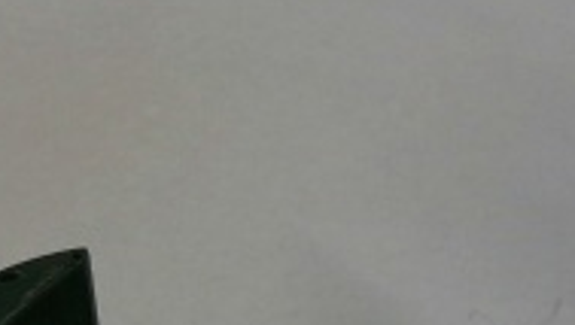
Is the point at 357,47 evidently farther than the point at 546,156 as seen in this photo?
Yes

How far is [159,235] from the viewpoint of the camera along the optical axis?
178mm

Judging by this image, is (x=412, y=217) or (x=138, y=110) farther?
(x=138, y=110)

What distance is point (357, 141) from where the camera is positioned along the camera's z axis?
0.592 feet

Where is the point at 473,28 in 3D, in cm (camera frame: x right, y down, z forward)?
(5.6, -4.0, 19.9)

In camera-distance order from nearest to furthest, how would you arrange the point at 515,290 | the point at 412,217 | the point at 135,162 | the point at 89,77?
the point at 515,290, the point at 412,217, the point at 135,162, the point at 89,77

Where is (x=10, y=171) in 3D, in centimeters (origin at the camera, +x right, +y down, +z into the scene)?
(-8.5, 0.3, 21.5)

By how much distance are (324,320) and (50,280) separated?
77mm

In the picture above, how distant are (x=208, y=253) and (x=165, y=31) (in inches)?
4.12

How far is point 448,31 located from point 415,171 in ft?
0.18

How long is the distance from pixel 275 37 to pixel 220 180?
6.1 centimetres

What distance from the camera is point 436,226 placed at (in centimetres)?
15.4

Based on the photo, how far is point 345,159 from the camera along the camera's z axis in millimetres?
177

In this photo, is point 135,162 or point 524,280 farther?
point 135,162

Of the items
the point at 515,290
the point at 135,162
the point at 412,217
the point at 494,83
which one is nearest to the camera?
the point at 515,290

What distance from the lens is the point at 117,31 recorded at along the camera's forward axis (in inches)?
9.98

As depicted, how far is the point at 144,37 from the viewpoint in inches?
9.66

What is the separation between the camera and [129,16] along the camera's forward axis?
25.8 centimetres

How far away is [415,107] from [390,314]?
6.5 centimetres

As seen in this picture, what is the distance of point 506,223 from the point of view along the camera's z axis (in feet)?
0.49

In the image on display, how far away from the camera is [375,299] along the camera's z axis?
0.14m

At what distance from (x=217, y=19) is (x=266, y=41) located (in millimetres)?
26

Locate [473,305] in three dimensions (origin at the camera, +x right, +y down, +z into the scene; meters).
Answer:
(0.040, 0.031, 0.137)
